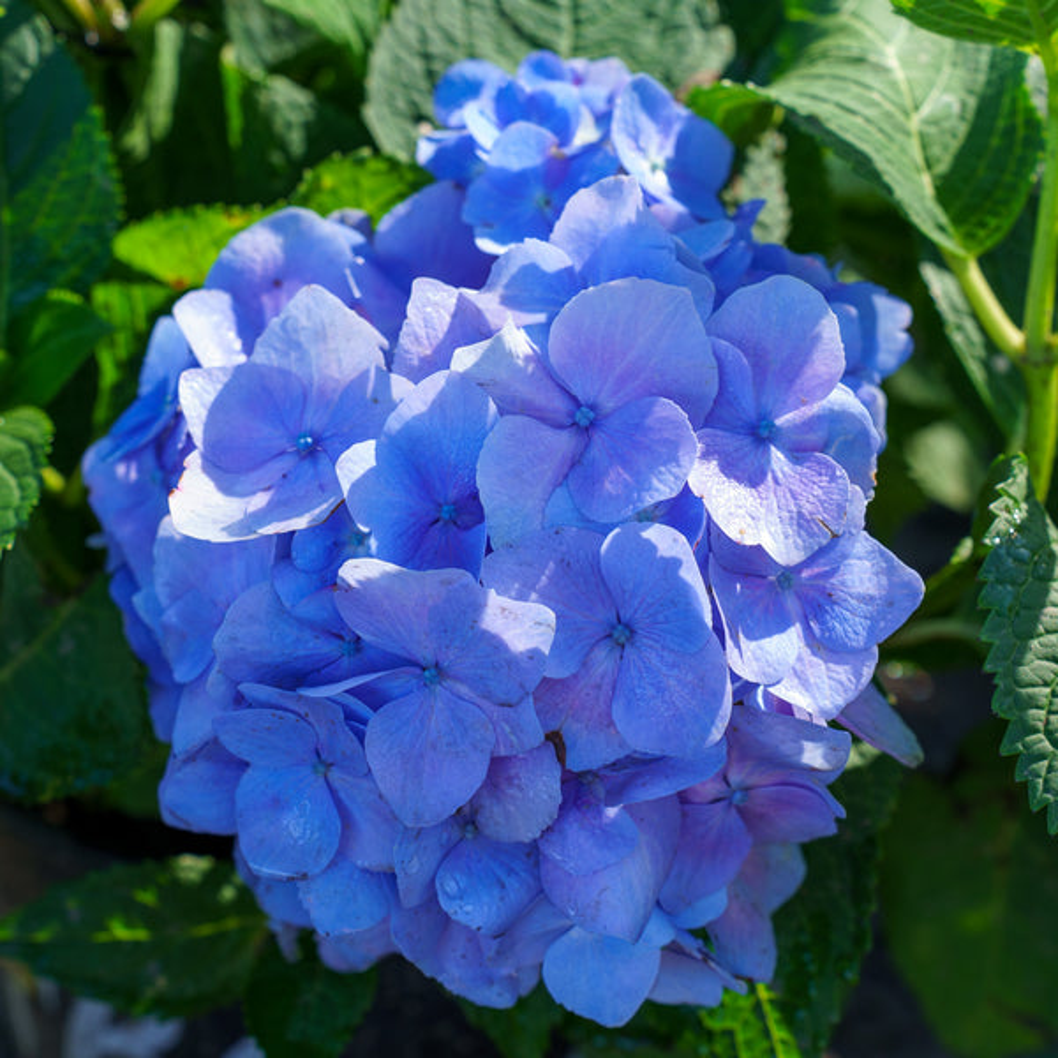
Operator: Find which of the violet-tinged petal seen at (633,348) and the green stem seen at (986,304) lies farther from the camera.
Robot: the green stem
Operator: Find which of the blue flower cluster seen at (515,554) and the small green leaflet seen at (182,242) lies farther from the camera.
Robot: the small green leaflet
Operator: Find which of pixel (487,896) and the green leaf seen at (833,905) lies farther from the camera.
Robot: the green leaf seen at (833,905)
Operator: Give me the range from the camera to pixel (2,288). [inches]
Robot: 15.0 inches
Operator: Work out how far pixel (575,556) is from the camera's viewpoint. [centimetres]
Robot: 27.3 centimetres
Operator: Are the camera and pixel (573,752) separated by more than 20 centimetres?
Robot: yes
